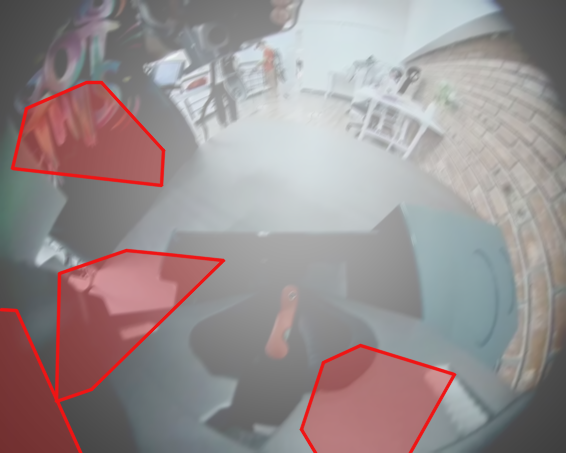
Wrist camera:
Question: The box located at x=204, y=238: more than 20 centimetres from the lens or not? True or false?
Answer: false

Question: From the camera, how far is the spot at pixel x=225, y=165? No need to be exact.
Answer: 21 centimetres

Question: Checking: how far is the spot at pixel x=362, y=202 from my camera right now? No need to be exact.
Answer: 16 centimetres

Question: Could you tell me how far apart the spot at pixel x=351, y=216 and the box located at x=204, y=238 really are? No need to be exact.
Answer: 16 centimetres

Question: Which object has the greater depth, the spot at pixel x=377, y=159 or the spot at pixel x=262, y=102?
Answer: the spot at pixel x=262, y=102

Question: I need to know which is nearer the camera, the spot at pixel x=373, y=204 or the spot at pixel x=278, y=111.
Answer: the spot at pixel x=373, y=204

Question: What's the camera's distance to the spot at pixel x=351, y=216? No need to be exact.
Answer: 15 centimetres

